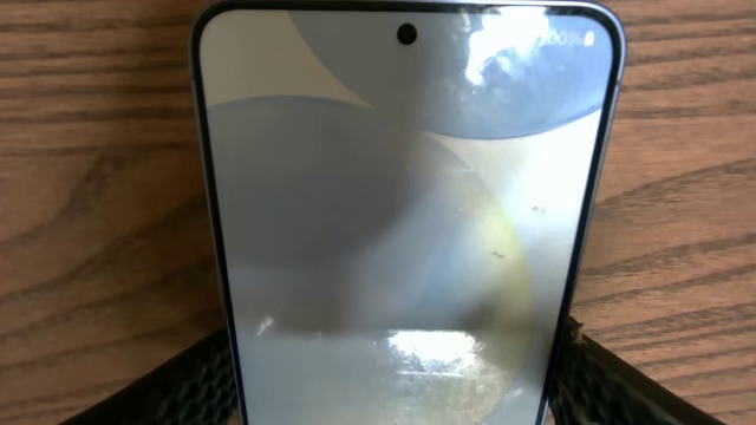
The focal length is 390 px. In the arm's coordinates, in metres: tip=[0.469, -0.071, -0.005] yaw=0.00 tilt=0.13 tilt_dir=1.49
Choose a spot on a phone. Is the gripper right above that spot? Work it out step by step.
Phone: at (405, 118)
Where the gripper would land: (374, 348)
Error right in the image: about 0.004 m
Error up in the image: about 0.057 m
Image right, in the arm's axes = (cos(yaw), sin(yaw)) = (cos(0.00), sin(0.00)) = (1.000, 0.000)
Image up, in the arm's axes = (-sin(yaw), cos(yaw)) = (0.000, 1.000)
Move = error right * image right + error up * image up = 0.004 * (1.000, 0.000) + 0.057 * (0.000, 1.000) = (0.004, 0.057) m
Goal = tip + move = (0.469, -0.071) + (0.004, 0.057) = (0.473, -0.014) m
Distance to move = sqrt(0.004^2 + 0.057^2) = 0.057 m
Lined up (within 0.02 m)? 0.057 >= 0.02, so no
